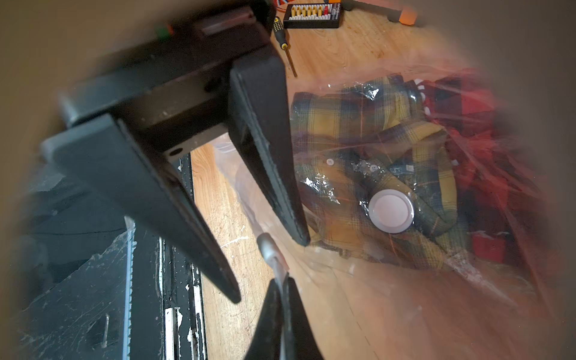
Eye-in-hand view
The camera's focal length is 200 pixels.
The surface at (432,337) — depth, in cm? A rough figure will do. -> 26
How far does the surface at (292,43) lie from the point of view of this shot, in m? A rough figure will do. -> 0.52
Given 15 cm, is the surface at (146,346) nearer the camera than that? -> No
